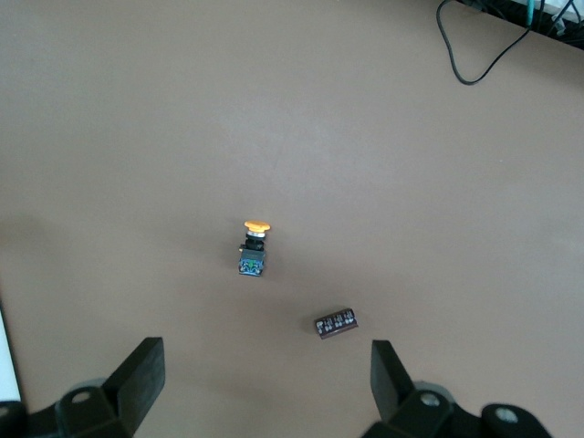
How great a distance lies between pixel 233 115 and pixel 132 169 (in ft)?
0.578

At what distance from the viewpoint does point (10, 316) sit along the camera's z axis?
0.560 metres

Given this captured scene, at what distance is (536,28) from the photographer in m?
0.530

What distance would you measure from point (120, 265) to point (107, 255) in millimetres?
26

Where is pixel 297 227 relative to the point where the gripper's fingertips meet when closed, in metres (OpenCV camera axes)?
(0.015, -0.048, 0.388)

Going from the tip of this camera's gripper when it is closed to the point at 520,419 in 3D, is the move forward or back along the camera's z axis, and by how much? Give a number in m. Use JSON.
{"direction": "back", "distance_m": 0.071}

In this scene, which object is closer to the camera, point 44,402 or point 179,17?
point 179,17

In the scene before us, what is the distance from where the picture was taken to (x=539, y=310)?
56.6 centimetres

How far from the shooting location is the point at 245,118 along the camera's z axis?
53.8cm

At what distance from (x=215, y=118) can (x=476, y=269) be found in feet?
1.553

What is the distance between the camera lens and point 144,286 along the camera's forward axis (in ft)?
1.833

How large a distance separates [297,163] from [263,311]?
0.239 metres

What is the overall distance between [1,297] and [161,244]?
27.1 centimetres

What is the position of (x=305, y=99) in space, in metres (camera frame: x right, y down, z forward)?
(0.017, -0.185, 0.536)

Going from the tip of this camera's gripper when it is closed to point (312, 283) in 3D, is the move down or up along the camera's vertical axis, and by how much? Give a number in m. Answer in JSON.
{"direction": "down", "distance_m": 0.040}

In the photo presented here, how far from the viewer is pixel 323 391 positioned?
57.5 centimetres

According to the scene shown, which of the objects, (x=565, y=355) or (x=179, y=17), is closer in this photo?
(x=179, y=17)

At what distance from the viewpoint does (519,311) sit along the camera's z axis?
0.566 m

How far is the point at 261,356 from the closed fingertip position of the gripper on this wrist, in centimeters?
43.8

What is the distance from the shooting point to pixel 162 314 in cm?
56.3

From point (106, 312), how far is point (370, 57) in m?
0.574

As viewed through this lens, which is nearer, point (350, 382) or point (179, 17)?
point (179, 17)

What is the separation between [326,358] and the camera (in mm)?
570

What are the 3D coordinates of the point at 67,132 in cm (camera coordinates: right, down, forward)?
(-34.9, -13.5, 53.8)

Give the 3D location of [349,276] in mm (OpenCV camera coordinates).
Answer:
(87, 89, 559)
